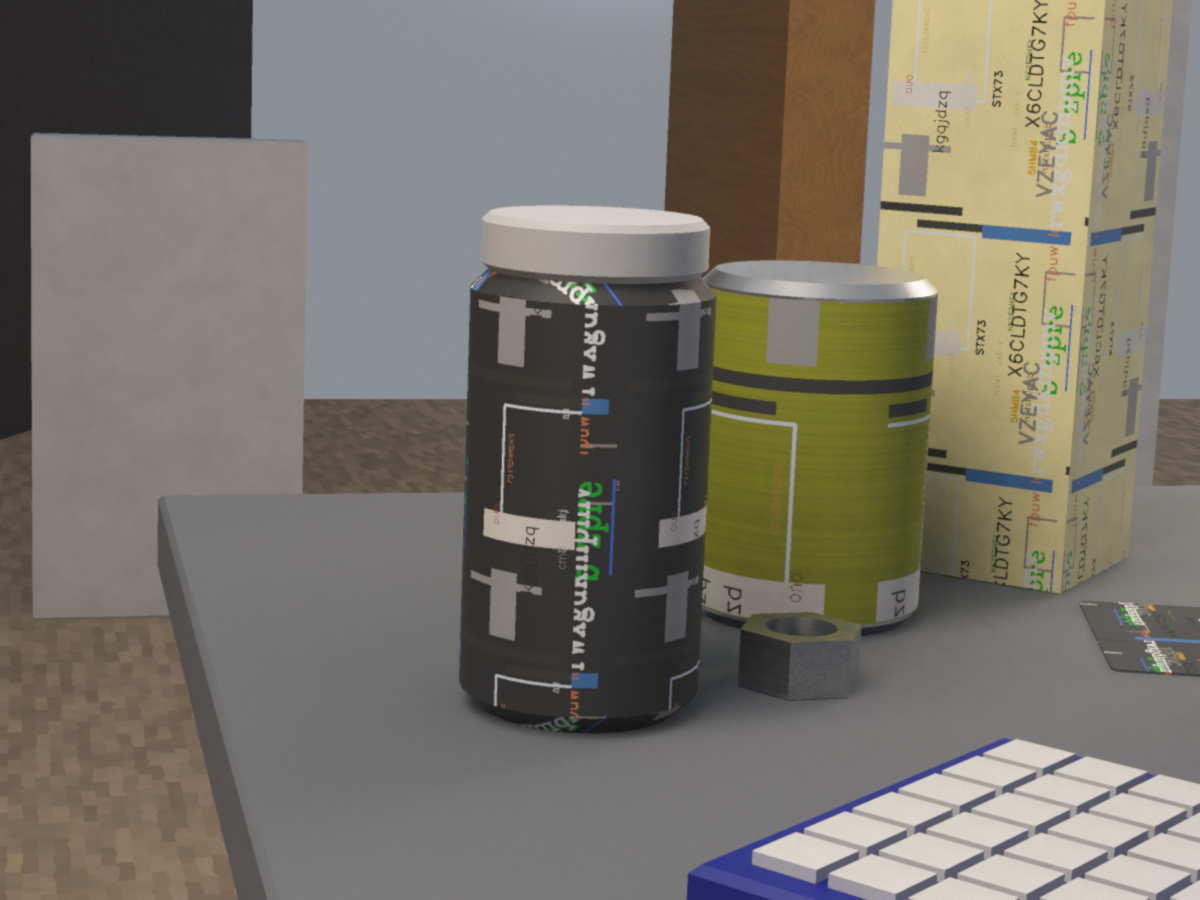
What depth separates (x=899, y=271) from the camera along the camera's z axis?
2.496ft

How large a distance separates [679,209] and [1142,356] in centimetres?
344.5

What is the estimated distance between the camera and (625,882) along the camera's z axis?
1.719 ft

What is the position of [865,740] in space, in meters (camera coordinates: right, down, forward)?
(0.071, 0.077, 0.634)

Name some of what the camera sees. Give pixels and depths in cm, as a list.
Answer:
- can [818,441]: 72.2 cm

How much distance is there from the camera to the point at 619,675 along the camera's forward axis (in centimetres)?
62.3

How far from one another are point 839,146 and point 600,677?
10.371 ft

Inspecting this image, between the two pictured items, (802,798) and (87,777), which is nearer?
(802,798)

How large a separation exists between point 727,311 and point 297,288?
8.302 ft

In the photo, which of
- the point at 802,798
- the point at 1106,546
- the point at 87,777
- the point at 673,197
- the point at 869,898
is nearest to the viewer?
the point at 869,898

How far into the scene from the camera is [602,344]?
0.61 meters

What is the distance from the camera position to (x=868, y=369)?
0.72 m

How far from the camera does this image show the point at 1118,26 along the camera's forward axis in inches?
30.84

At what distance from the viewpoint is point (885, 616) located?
74.0 cm

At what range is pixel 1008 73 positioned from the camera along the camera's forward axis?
78.9 cm

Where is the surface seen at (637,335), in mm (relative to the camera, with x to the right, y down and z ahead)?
(10, -29, 608)

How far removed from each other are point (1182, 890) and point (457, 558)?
383 millimetres

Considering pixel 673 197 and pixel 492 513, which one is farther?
pixel 673 197
